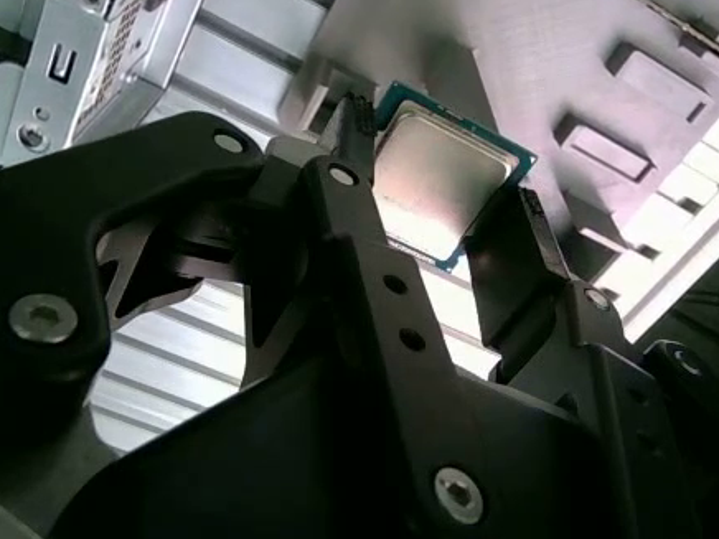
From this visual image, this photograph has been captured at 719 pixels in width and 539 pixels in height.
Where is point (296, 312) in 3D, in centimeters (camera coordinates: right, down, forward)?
(-0.9, 0.6, 9.9)

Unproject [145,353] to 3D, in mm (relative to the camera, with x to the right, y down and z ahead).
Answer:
(-153, 60, 481)

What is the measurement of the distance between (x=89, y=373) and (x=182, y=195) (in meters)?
0.037

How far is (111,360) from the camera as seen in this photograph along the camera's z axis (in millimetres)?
487

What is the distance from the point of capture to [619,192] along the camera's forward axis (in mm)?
383

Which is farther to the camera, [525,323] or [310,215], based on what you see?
[525,323]

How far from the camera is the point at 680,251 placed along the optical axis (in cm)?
41.7

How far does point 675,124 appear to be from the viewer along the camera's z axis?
0.356m

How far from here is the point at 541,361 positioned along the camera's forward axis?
0.114m

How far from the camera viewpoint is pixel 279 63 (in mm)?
352

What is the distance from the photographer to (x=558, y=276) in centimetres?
12.5

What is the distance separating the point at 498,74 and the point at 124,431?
39.7cm

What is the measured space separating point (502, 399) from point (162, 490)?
0.046 m

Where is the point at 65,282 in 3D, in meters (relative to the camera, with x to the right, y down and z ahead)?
(-0.032, 0.001, 0.072)

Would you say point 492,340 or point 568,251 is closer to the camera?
point 492,340

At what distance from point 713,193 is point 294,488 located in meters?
0.400

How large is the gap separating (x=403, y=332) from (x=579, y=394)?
0.106 feet

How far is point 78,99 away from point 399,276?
0.137 meters

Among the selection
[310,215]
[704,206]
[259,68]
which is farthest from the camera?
[704,206]

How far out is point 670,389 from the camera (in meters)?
0.110

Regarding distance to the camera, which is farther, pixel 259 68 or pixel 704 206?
pixel 704 206

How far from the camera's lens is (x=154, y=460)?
0.208ft

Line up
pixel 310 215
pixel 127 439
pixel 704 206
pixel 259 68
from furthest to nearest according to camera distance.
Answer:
pixel 127 439
pixel 704 206
pixel 259 68
pixel 310 215
